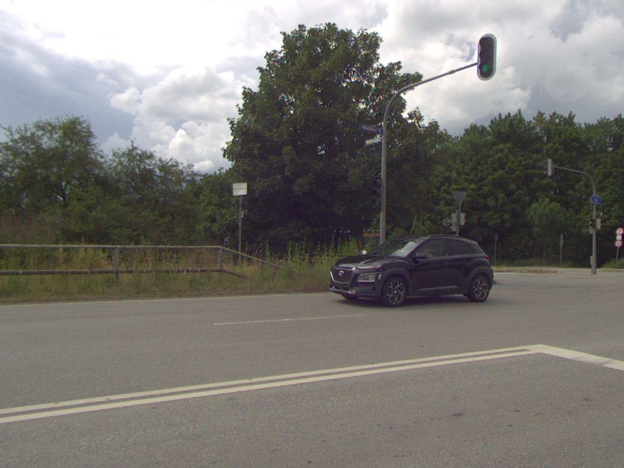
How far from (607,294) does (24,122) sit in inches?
838

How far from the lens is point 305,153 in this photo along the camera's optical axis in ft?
66.8

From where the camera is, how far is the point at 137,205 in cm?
2241

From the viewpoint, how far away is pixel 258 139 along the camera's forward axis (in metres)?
20.5

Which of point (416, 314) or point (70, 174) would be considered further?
point (70, 174)

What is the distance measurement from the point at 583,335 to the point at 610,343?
745 mm

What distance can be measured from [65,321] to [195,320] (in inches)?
78.3

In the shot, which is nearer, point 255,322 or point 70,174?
point 255,322

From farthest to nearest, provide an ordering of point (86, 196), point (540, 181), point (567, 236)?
point (540, 181) > point (567, 236) > point (86, 196)

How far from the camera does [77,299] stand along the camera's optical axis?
10558mm

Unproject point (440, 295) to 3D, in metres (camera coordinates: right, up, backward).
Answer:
(3.12, -1.45, -13.13)

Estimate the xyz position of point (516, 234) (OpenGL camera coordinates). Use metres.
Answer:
(19.43, -0.02, -51.29)

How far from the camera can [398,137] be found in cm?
2214

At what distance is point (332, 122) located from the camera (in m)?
20.7

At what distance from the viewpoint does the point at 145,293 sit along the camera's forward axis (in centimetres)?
1200

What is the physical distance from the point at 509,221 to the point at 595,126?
13459 mm

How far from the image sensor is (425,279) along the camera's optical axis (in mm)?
12045

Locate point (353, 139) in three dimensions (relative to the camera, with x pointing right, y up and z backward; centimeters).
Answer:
(166, 367, -2167)

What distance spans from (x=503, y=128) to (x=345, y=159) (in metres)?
44.0

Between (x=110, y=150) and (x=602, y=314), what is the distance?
21.4 m

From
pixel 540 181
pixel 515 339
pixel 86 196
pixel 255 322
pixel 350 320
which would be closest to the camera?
pixel 515 339

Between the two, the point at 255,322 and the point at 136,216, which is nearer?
the point at 255,322

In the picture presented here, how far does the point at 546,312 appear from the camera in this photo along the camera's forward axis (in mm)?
10280
